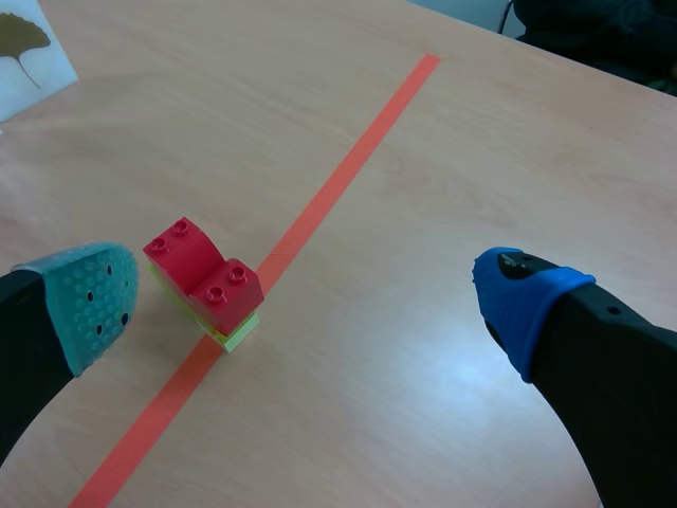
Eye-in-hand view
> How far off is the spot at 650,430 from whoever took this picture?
Looks like 6.4 cm.
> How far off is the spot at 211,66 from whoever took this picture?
Looks like 46.9 cm.
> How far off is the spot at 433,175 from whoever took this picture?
Looks like 41.0 cm.
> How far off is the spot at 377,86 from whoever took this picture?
Looks like 47.1 cm.
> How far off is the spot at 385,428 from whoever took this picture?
Looks like 29.2 cm.
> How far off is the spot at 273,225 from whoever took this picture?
Looks like 36.8 cm.
